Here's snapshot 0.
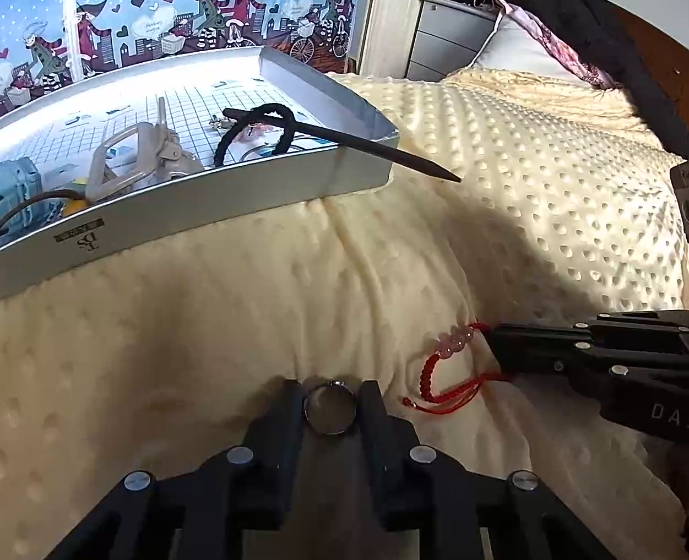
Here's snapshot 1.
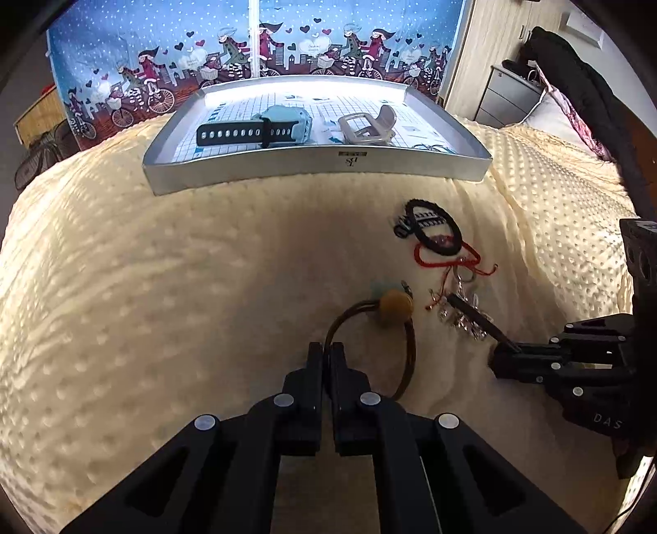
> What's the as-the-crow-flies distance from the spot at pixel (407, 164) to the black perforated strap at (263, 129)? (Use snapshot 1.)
about 0.129 m
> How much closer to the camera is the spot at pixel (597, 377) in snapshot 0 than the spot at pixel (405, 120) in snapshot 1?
0.187 m
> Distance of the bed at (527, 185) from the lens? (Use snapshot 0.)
about 0.235 m
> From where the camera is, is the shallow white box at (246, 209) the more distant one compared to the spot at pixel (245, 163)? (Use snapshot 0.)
yes
